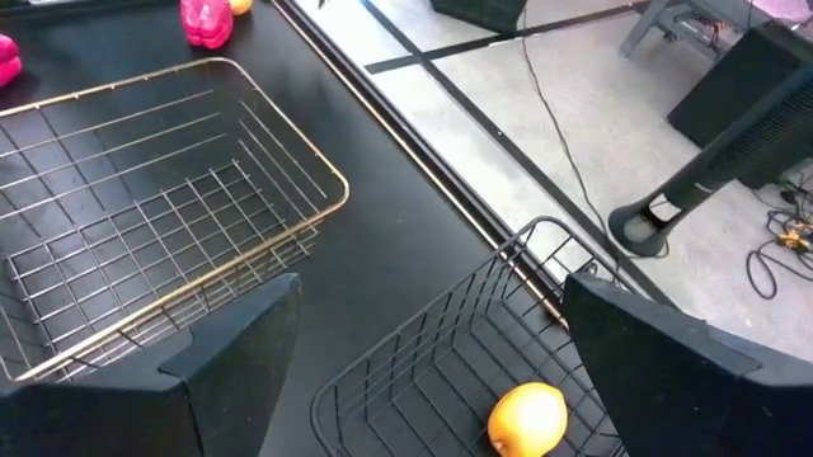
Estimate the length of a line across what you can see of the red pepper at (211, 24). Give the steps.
Real size ≈ 6.6 cm
Edges: (183, 24), (233, 24)
Size in pixels = 233 − 183 = 50 px
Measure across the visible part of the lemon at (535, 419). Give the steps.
Real size ≈ 6.7 cm
Edges: (489, 419), (567, 419)
Size in pixels = 567 − 489 = 78 px
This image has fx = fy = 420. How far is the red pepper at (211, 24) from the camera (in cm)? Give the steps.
Distance from the camera = focal length × real size / size in pixels = 420 × 6.6 / 50 = 55.4 cm
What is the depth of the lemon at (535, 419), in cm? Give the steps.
Distance from the camera = focal length × real size / size in pixels = 420 × 6.7 / 78 = 36.1 cm
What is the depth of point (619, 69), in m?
2.475
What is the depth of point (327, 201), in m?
0.499
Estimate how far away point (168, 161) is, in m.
0.481
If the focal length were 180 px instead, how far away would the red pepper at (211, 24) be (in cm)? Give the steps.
Distance from the camera = focal length × real size / size in pixels = 180 × 6.6 / 50 = 23.8 cm
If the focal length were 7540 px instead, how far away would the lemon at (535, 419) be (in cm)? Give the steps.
Distance from the camera = focal length × real size / size in pixels = 7540 × 6.7 / 78 = 647.7 cm
